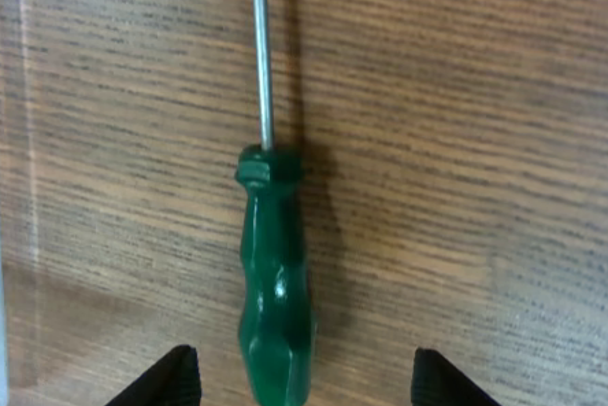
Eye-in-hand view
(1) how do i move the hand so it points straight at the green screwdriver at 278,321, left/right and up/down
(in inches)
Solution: left by 0.3, then up by 0.1
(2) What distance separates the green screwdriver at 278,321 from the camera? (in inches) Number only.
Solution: 4.2
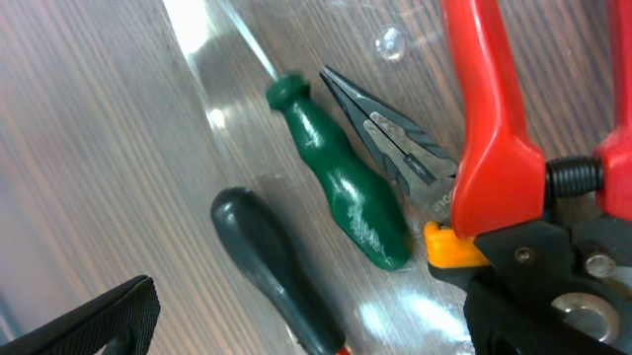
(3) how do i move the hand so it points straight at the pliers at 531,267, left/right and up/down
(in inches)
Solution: right by 2.1, then up by 0.7
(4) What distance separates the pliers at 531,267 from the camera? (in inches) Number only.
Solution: 3.1
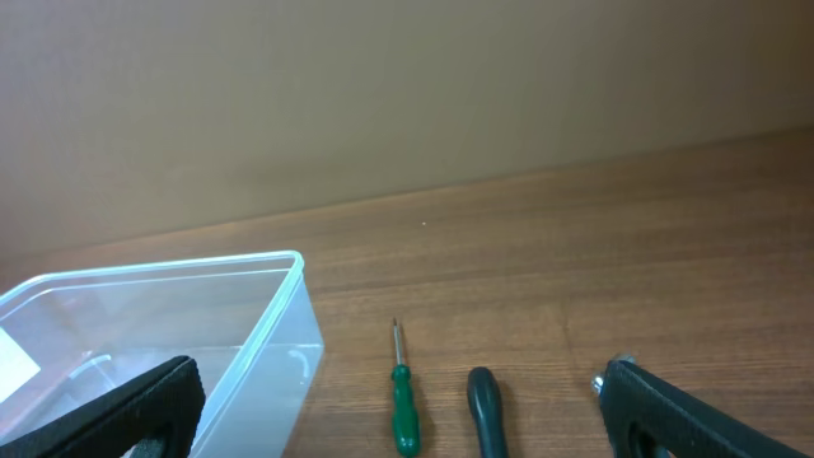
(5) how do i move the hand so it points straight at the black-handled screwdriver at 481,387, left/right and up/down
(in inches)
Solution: right by 2.1, then down by 5.9
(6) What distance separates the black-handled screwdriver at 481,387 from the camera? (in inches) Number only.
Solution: 11.3
